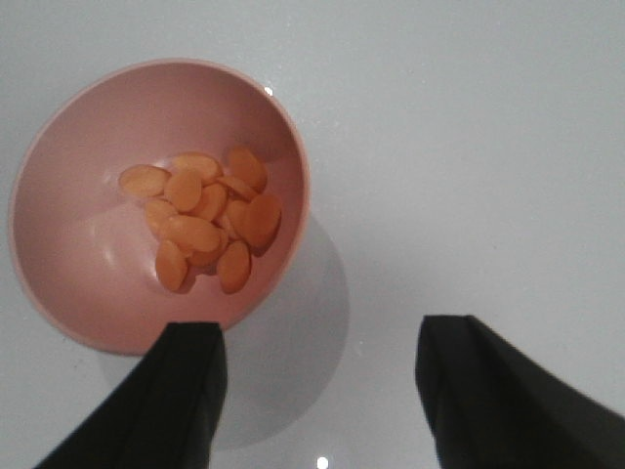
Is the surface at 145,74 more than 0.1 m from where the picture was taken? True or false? true
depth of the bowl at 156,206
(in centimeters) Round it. Looks like 25 cm.
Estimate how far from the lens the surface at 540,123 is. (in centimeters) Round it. Close to 27 cm.
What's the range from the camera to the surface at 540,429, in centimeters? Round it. Roughly 7 cm from the viewpoint.
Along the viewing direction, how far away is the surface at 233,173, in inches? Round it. About 10 in.
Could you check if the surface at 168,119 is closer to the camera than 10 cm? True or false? false
